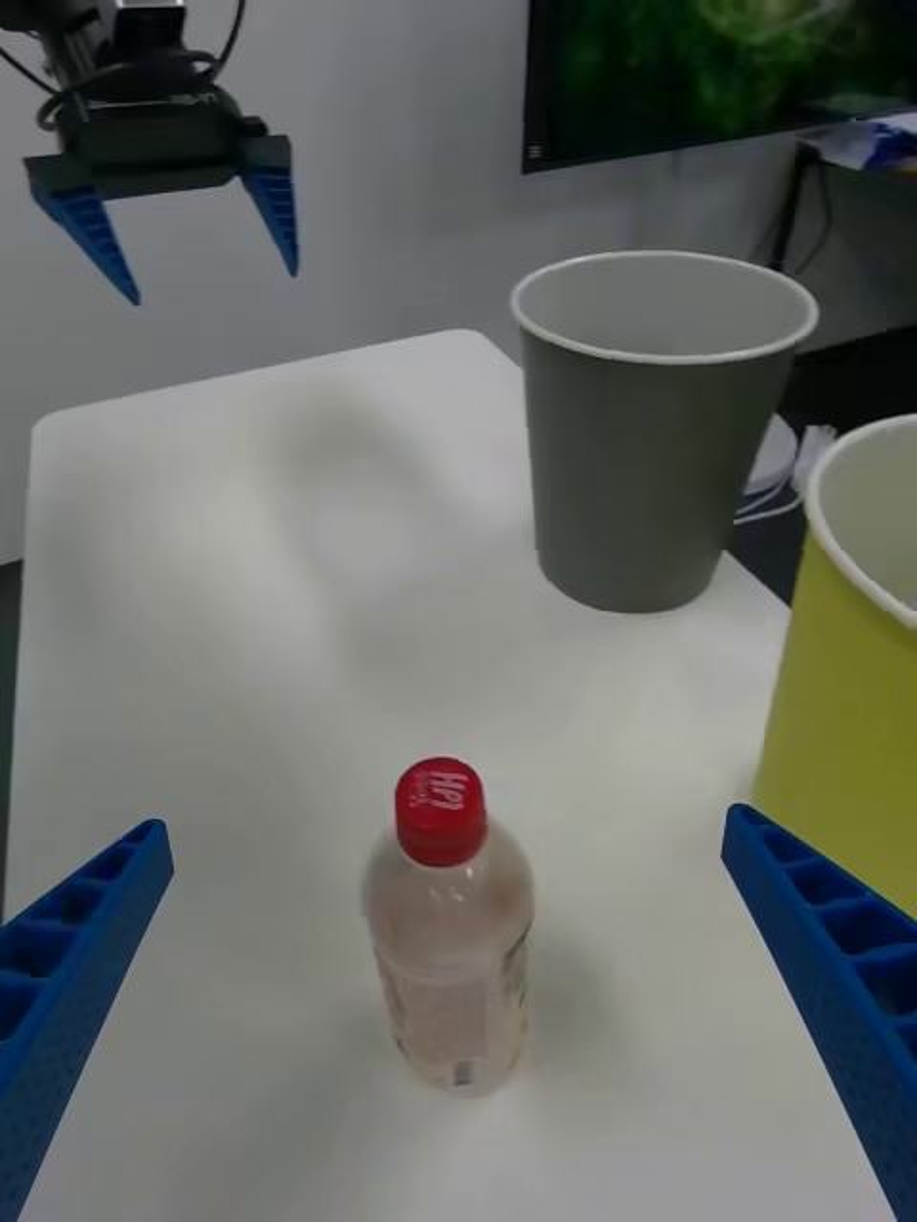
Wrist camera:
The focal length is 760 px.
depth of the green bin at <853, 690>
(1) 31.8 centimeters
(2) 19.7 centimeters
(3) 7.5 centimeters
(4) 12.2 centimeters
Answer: (1) 31.8 centimeters
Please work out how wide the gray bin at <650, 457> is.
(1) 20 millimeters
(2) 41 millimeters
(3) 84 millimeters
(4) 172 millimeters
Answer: (4) 172 millimeters
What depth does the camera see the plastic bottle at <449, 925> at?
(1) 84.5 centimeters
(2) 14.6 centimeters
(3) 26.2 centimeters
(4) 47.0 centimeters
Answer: (3) 26.2 centimeters
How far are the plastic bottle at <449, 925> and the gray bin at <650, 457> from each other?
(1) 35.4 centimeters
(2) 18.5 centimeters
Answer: (1) 35.4 centimeters
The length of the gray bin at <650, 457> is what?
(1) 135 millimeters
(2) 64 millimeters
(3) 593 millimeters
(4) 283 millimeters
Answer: (4) 283 millimeters
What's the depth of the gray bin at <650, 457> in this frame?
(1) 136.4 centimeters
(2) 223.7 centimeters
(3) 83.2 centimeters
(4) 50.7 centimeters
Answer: (4) 50.7 centimeters
